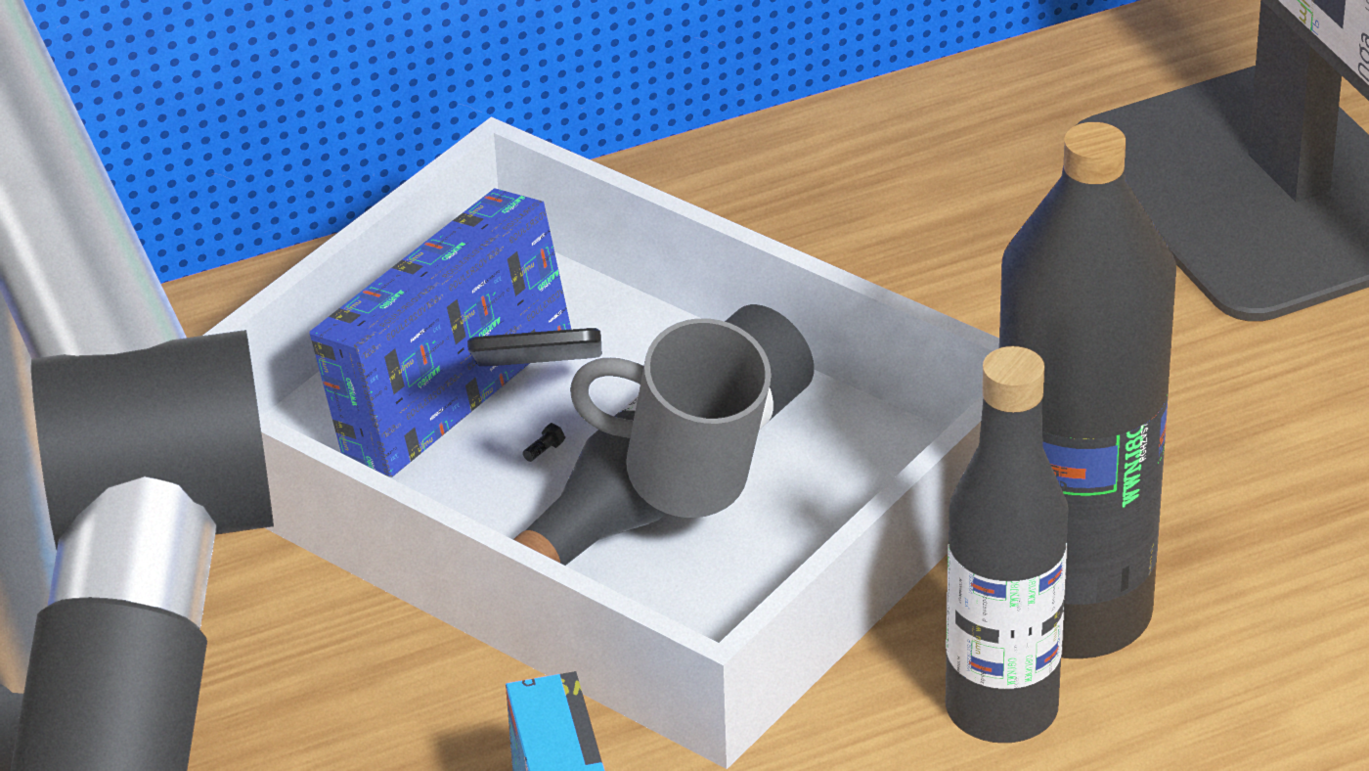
Input: What depth does the camera see the bottle seen at <1006, 565> at? Roughly is fine. Answer in a sentence.
Output: The image puts the bottle seen at <1006, 565> at a depth of 6 ft.
Input: With the point at <198, 690> as zero, what's the depth of the point at <1114, 693>? Roughly is fine. Answer in a sentence.
Output: The additional distance from the camera to the point at <1114, 693>, beyond the point at <198, 690>, is 2 ft.
Input: For this image, determine the depth of the box seen at <425, 326>. Roughly is fine. Answer in a sentence.
Output: Seen from the camera, the box seen at <425, 326> lies at a depth of 7 ft.
Input: How far away from the viewer does the mug seen at <676, 441> sit? Roughly is fine. Answer in a sentence.
Output: The distance between the camera and the mug seen at <676, 441> comes out to 7 ft.
